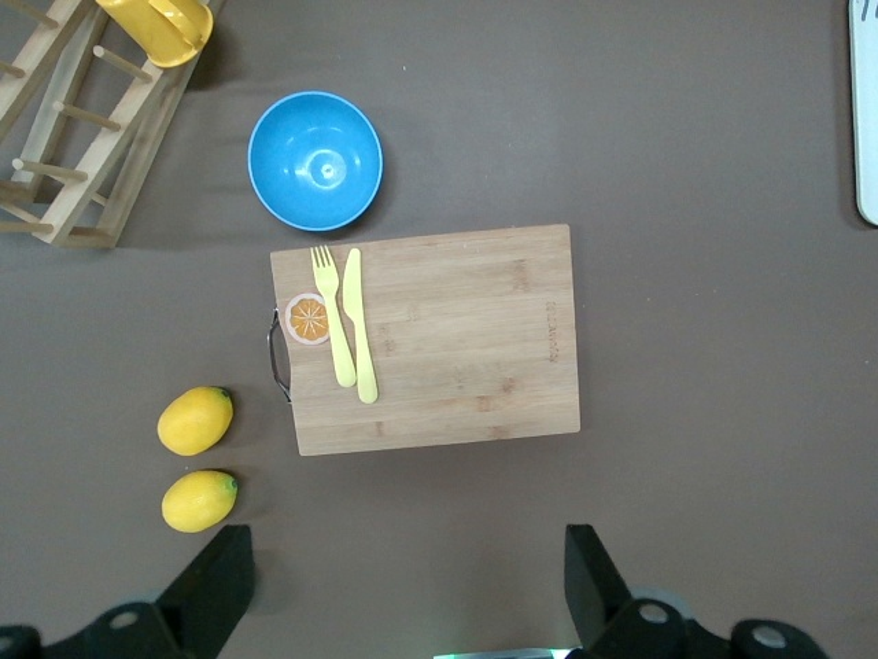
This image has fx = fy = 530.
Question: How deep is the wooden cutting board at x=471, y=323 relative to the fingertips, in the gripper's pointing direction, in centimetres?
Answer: 43.5 cm.

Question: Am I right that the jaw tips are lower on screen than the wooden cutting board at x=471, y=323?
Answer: Yes.

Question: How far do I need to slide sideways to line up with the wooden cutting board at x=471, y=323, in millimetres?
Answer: Right: 40 mm.

